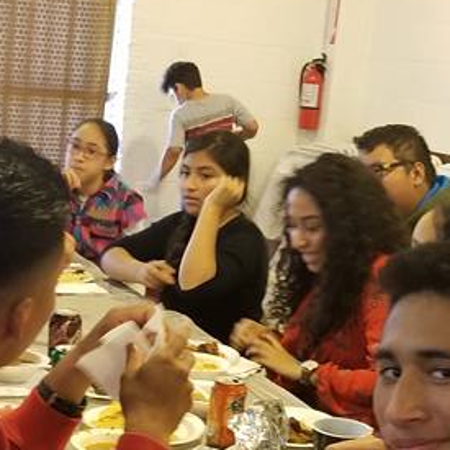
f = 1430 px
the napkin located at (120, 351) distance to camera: 1.8 m
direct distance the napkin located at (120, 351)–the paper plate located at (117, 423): 0.6 m
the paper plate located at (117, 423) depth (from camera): 2.4 m
